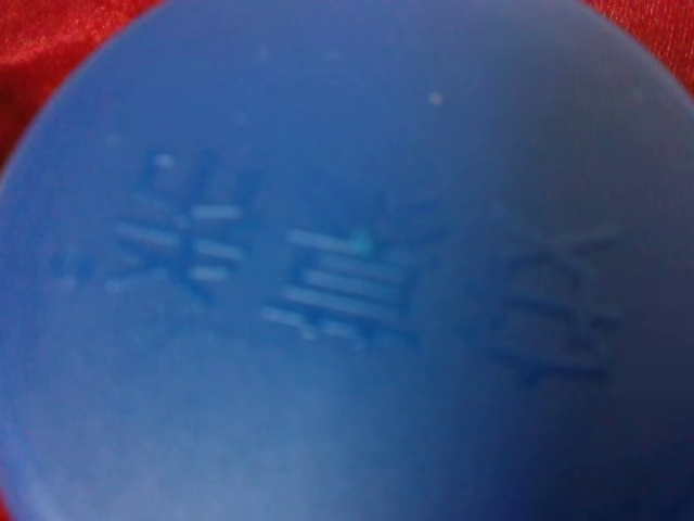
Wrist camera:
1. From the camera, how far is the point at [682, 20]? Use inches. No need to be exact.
9 in.
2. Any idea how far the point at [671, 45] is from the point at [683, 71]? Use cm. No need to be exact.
Just about 1 cm.
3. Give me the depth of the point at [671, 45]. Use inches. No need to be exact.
The depth is 9 in.
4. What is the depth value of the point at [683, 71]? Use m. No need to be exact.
It's about 0.22 m away.
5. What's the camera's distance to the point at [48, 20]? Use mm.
It's 244 mm away.
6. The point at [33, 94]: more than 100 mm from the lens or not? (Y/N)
Y
